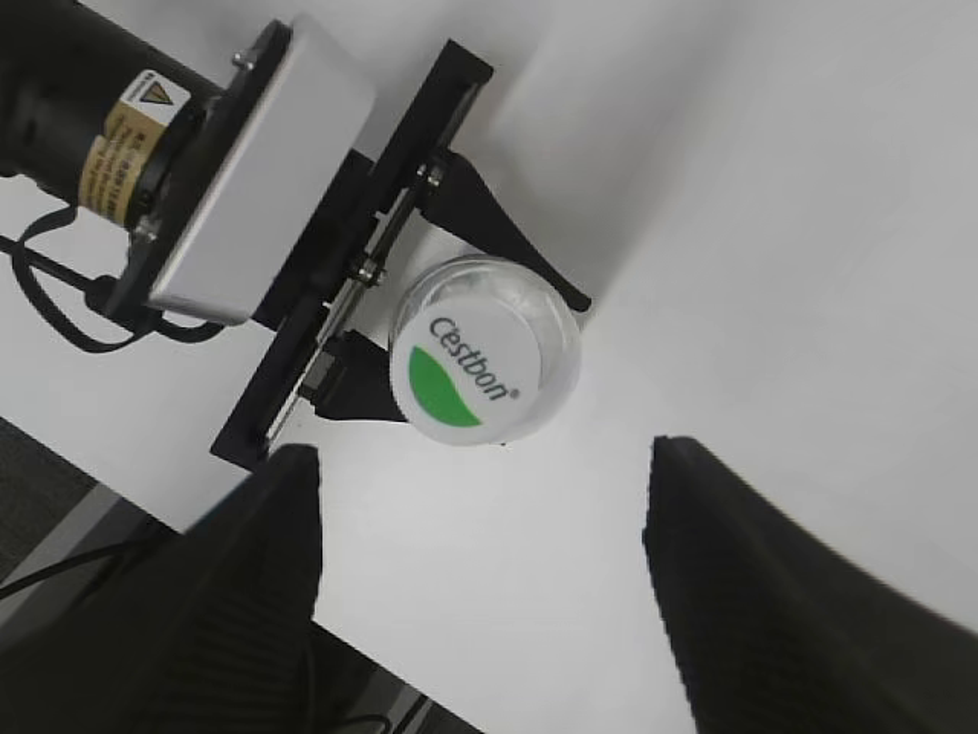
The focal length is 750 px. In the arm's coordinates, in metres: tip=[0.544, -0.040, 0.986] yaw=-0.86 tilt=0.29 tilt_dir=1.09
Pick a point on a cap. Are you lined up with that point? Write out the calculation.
Cap: pixel (477, 372)
Going straight down, the gripper lands at: (496, 451)
Error right in the picture ≈ -0.004 m
Error up in the picture ≈ 0.015 m
Picture right, in the arm's axes = (cos(yaw), sin(yaw)) = (cos(-0.86), sin(-0.86)) = (0.652, -0.758)
Picture up, in the arm's axes = (-sin(yaw), cos(yaw)) = (0.758, 0.652)
Move = error right × picture right + error up × picture up = -0.004 × (0.652, -0.758) + 0.015 × (0.758, 0.652) = (0.009, 0.013) m
Goal = tip + move = (0.544, -0.040) + (0.009, 0.013) = (0.553, -0.027) m
Length of the move = √(0.009² + 0.013²) = 0.016 m
Lined up (within 0.02 m)? 0.016 < 0.02, so yes
